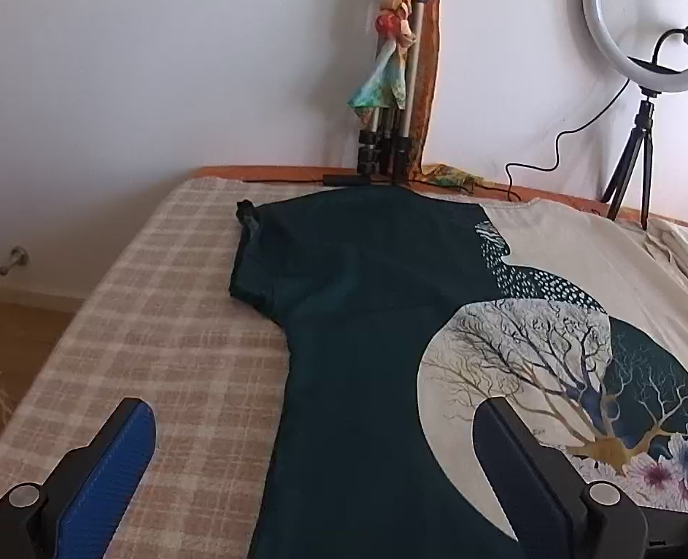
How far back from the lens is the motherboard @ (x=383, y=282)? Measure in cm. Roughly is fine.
motherboard not found
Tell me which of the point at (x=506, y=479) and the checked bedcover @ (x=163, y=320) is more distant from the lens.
the checked bedcover @ (x=163, y=320)
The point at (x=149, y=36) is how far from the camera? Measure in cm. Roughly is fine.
56cm
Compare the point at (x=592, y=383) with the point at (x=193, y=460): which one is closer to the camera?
the point at (x=193, y=460)
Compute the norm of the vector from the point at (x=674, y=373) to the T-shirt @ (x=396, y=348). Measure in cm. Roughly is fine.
27cm
